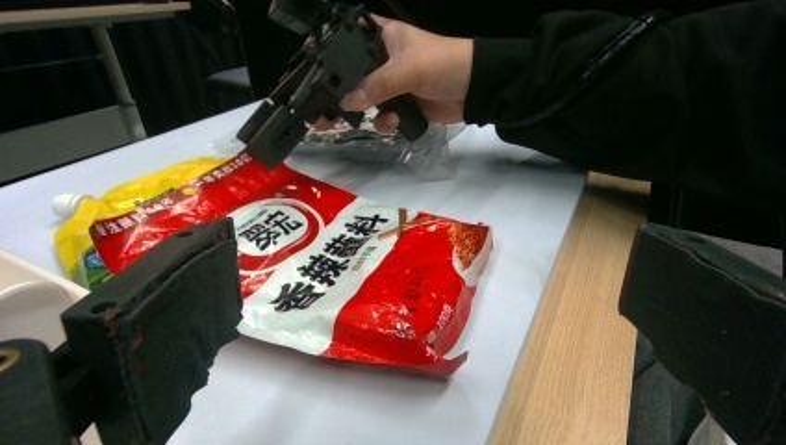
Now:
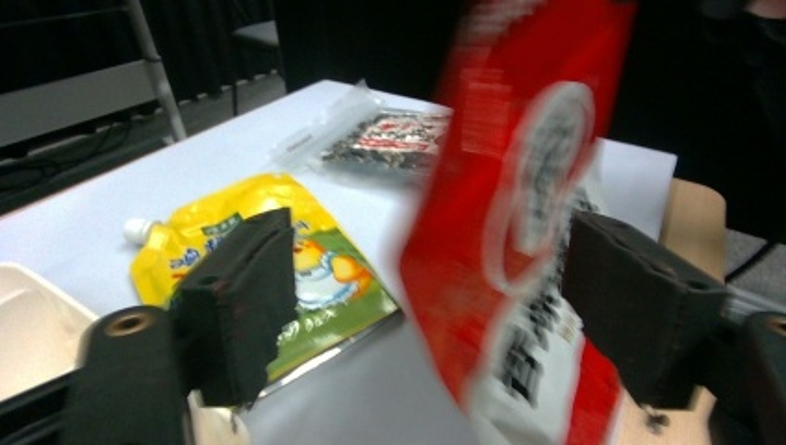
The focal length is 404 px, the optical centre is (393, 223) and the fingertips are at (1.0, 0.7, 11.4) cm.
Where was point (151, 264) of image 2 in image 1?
[75, 230]
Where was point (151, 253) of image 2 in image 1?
[77, 222]
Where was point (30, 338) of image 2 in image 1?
out of view
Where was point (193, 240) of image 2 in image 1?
[124, 210]
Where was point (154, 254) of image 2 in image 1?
[81, 223]
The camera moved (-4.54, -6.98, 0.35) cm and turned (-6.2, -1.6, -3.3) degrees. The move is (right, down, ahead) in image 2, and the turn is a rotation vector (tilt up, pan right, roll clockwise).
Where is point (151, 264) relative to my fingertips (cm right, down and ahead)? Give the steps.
Same point in image 1: (75, 230)
Lens distortion: small
Without the rotation = (75, 230) rotated by (6.2, 1.6, 3.3) degrees = (92, 169)
Disparity in y = 169 − 264 = -95 px
Pixels from centre = 169 − 223 = -54 px
Depth = (focal length × move down − pixels from centre × move ahead) ÷ disparity = (404 × (-6.98) − (-54) × 0.35) ÷ (-95) = (-2819.92 − (-18.9)) ÷ (-95) = -2801.02 ÷ (-95) = 29.5 cm
Right of the camera ≈ -17.9 cm
Down from the camera ≈ 3.0 cm
Offset = (right, down, depth) − fingertips = (-17.9, 3.0, 29.5) − (1.0, 0.7, 11.4) = (-18.9, 2.3, 18.1) cm
Between the fingers? no
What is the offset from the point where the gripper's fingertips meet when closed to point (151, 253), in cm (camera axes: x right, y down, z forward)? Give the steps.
Same point in image 1: (77, 222)
Lens distortion: small
Without the rotation = (77, 222) rotated by (6.2, 1.6, 3.3) degrees = (94, 161)
Disparity in y = 161 − 253 = -92 px
Pixels from centre = 161 − 223 = -62 px
Depth = (focal length × move down − pixels from centre × move ahead) ÷ disparity = (404 × (-6.98) − (-62) × 0.35) ÷ (-92) = (-2819.92 − (-21.7)) ÷ (-92) = -2798.22 ÷ (-92) = 30.4 cm
Right of the camera ≈ -18.4 cm
Down from the camera ≈ 2.3 cm
Offset = (right, down, depth) − fingertips = (-18.4, 2.3, 30.4) − (1.0, 0.7, 11.4) = (-19.4, 1.6, 19.0) cm
Between the fingers? no
